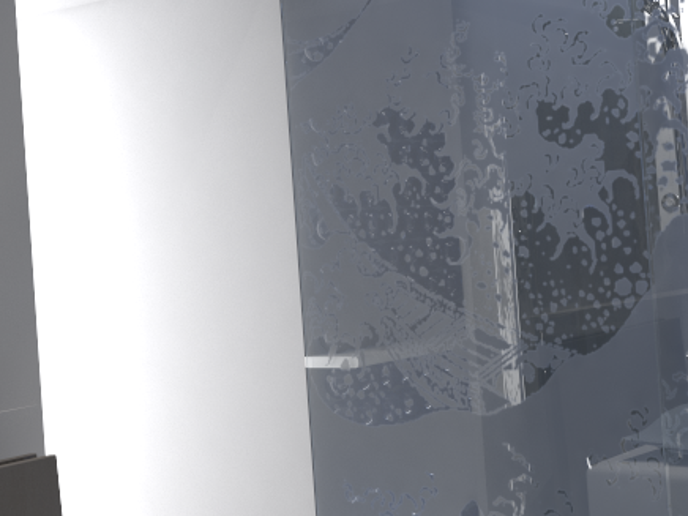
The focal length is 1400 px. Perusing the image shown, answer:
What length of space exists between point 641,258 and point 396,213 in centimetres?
68

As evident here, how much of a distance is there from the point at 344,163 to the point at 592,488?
1.05m

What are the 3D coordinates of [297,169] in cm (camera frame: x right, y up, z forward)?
(-13, 24, 382)

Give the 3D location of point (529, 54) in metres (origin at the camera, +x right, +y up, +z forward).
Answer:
(0.45, 0.49, 3.39)

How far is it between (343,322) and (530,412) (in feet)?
1.94

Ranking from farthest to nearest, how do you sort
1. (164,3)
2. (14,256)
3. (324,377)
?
(164,3) > (324,377) > (14,256)

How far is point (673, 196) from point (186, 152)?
1.51 meters

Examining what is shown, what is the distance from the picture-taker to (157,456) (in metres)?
4.22

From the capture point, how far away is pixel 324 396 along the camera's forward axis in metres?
3.81

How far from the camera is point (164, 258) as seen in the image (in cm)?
416

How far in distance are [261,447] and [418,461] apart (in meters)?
0.55

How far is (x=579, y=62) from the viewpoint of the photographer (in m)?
3.31

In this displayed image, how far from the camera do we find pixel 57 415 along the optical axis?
4472 mm

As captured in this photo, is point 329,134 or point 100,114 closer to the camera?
point 329,134

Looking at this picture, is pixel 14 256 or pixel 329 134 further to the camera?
pixel 329 134

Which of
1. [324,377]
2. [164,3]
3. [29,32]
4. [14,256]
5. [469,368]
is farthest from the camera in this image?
[29,32]

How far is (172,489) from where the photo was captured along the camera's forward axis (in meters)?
4.19

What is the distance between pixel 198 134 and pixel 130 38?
0.40m

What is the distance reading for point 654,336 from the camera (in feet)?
10.6

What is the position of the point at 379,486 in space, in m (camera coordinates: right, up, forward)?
(0.09, -0.60, 3.72)

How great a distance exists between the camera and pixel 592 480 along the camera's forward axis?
11.0 feet

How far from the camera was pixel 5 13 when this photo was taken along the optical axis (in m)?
3.05
